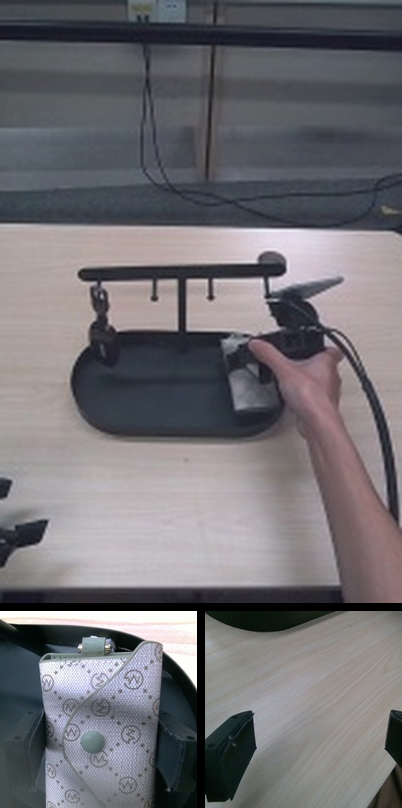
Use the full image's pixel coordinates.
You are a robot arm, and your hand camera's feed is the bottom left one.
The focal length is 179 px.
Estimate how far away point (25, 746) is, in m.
0.067
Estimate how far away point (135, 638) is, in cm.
10.2
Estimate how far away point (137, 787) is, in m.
0.080
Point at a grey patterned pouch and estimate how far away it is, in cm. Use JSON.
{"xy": [102, 730], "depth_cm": 7.7}
